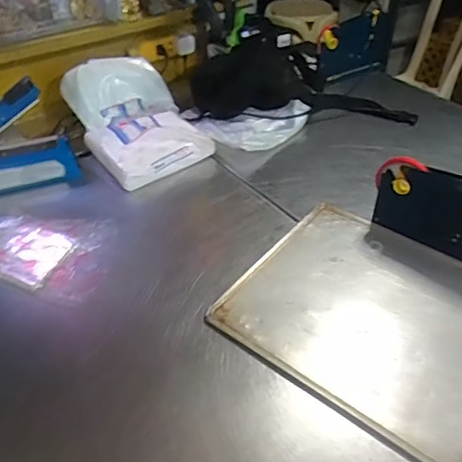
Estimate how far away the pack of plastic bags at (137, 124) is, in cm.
102.8
